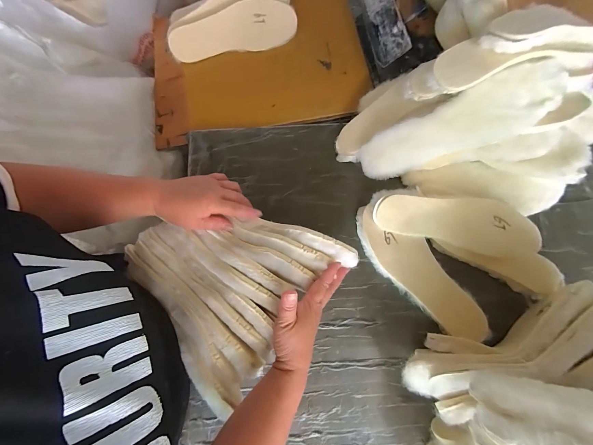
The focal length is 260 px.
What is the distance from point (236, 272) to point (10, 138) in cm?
37.7

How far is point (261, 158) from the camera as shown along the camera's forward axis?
1.711ft

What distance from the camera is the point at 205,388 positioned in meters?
0.34

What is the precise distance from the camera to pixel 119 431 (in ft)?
0.62

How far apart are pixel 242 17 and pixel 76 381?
68.2 cm

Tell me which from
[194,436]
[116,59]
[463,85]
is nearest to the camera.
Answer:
[463,85]

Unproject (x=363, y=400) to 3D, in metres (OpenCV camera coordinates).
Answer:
(0.110, 0.294, 0.427)

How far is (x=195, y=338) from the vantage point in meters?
0.35

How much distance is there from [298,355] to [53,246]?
0.27 metres

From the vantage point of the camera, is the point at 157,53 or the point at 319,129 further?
the point at 157,53

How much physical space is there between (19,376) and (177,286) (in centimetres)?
23.4

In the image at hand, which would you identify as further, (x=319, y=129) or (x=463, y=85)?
(x=319, y=129)

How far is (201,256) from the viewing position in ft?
1.32

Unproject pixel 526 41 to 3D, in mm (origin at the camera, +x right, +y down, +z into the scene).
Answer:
(295, -232, 332)

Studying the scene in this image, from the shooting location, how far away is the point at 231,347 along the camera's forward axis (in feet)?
1.15

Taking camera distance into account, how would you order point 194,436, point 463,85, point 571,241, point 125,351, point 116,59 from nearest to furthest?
point 125,351 → point 463,85 → point 194,436 → point 571,241 → point 116,59

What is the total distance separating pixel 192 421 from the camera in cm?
41.5

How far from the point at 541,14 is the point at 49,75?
2.552ft

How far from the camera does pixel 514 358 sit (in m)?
0.32

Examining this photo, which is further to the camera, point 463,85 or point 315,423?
point 315,423

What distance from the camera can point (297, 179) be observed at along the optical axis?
510 mm

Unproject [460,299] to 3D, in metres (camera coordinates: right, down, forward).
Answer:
(0.277, 0.130, 0.436)

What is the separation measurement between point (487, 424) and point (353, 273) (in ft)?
0.84
